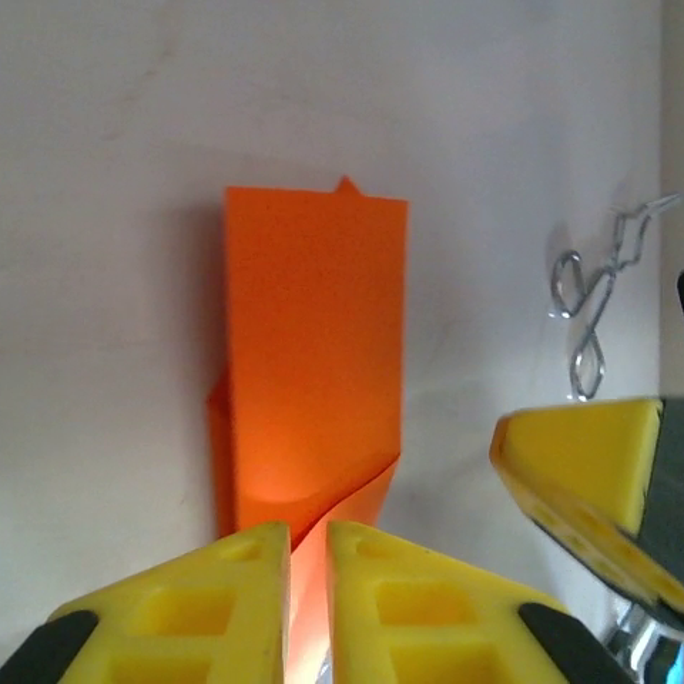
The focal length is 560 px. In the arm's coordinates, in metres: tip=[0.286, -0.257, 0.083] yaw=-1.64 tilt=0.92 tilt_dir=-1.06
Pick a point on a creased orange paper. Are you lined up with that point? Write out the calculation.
Creased orange paper: at (305, 402)
Going straight down, the gripper lands at: (109, 483)
Offset right in the image ≈ 0.061 m
Offset up in the image ≈ 0.015 m
Image right, in the arm's axes = (cos(yaw), sin(yaw)) = (cos(-1.64), sin(-1.64)) = (-0.069, -0.998)
Image up, in the arm's axes = (-sin(yaw), cos(yaw)) = (0.998, -0.069)
Move = offset right · image right + offset up · image up = 0.061 · (-0.069, -0.998) + 0.015 · (0.998, -0.069) = (0.011, -0.062) m
Target = tip + move = (0.286, -0.257) + (0.011, -0.062) = (0.297, -0.319) m
Distance to move = √(0.011² + (-0.062)²) = 0.063 m
Lined up (within 0.02 m)? 0.063 ≥ 0.02, so no
